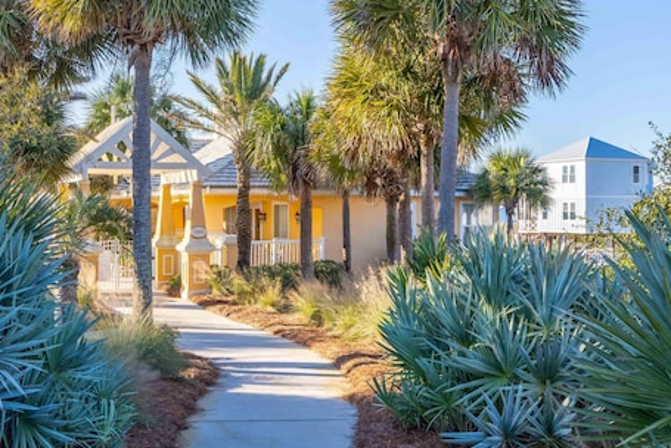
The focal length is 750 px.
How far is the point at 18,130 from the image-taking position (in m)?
12.3

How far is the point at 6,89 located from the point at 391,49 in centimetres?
695

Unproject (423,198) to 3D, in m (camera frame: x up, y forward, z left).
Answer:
(0.53, 15.54, -1.81)

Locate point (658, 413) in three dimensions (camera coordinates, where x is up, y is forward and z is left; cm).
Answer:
(-91, 376, -156)

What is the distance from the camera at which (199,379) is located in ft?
33.6

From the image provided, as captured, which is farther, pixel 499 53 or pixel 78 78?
pixel 78 78

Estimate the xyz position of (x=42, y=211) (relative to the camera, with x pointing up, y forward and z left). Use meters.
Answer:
(0.11, 6.60, 2.62)

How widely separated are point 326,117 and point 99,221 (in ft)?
19.8

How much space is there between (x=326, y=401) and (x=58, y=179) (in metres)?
8.40

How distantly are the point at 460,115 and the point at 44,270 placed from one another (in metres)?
11.4

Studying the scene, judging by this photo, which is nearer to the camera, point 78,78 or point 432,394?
point 432,394

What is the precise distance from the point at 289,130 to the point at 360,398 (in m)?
12.6

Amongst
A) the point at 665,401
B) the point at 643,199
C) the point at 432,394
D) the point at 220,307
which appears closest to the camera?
the point at 665,401

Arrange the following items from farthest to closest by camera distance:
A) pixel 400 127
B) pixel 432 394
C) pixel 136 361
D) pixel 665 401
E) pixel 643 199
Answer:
pixel 400 127
pixel 643 199
pixel 136 361
pixel 432 394
pixel 665 401

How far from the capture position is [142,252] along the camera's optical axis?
12036 millimetres

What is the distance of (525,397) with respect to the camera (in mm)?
6341

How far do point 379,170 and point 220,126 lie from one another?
18.6ft

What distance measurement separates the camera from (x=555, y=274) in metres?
6.90

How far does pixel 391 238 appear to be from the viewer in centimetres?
2331

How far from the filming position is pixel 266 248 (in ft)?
84.3

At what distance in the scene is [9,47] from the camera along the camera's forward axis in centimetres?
1336

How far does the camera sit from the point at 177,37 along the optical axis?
12.1 m

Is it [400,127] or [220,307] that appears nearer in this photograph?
[400,127]
